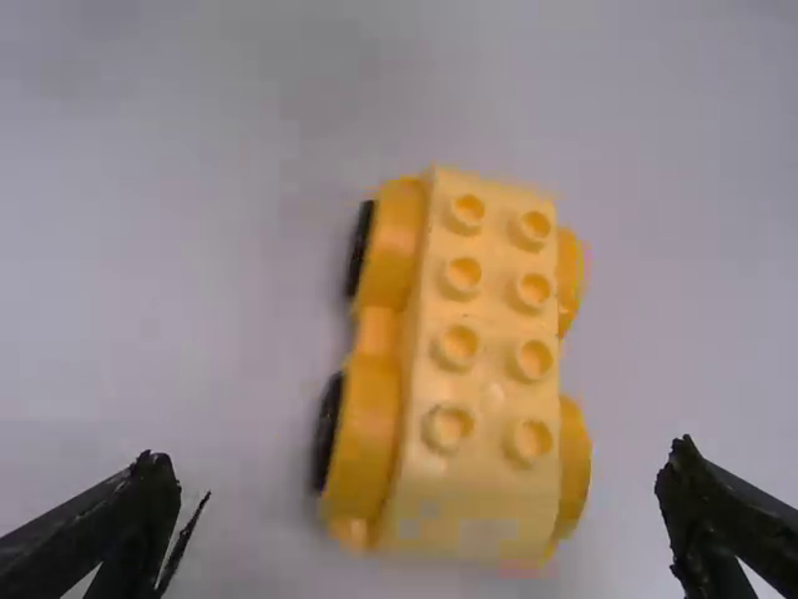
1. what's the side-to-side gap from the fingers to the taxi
Right 0.014 metres
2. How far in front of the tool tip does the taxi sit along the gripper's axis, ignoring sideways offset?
0.013 metres
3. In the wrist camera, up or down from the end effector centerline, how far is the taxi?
Up 0.019 metres
